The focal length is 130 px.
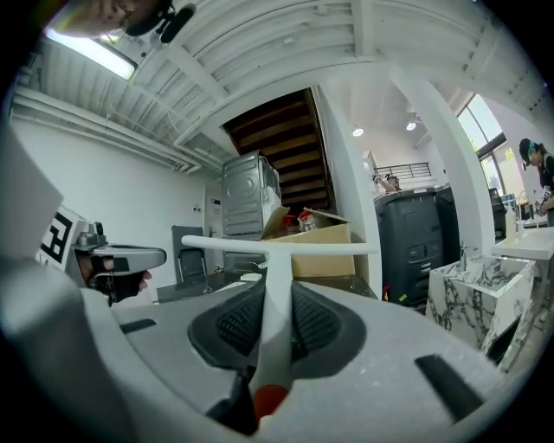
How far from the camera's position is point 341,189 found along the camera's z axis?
5.242ft

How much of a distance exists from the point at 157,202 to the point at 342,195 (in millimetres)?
2917

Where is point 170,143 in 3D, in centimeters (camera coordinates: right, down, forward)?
(-186.6, -130.5, 169.4)

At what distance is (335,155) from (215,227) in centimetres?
288.8

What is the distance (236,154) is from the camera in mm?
2131

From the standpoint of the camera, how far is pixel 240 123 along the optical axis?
1.646 meters

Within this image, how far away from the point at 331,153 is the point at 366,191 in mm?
1187

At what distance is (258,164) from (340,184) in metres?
1.065

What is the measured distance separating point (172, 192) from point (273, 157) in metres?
2.008

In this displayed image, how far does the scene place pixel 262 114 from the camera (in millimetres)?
1515

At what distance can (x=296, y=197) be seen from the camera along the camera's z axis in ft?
8.761

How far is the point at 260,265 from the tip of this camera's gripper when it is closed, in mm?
1062

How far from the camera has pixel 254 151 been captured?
4.133 ft

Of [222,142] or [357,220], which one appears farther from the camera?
[222,142]

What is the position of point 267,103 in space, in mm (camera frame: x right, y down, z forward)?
(-149, -1619, 1482)

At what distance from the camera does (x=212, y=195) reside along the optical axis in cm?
306.6

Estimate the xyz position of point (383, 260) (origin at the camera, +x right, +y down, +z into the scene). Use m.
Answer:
(0.875, 0.357, 0.891)

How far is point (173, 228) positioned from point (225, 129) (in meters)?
1.817

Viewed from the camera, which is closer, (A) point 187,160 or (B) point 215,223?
(A) point 187,160

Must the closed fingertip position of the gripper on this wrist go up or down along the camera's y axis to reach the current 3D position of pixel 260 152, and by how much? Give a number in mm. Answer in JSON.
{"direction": "up", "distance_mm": 745}

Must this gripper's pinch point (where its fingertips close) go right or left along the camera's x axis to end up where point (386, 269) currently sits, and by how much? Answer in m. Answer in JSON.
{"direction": "right", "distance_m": 0.889}

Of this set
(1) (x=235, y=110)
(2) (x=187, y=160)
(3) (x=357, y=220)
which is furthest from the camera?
(2) (x=187, y=160)

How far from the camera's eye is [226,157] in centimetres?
245.3

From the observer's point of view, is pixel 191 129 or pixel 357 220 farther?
pixel 191 129

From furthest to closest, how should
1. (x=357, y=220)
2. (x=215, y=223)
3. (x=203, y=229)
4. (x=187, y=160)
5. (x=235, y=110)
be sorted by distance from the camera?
(x=215, y=223), (x=203, y=229), (x=187, y=160), (x=235, y=110), (x=357, y=220)

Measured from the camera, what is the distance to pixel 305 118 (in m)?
1.520

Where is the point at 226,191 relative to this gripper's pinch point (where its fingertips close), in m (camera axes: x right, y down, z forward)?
(-0.552, -0.339, 1.224)
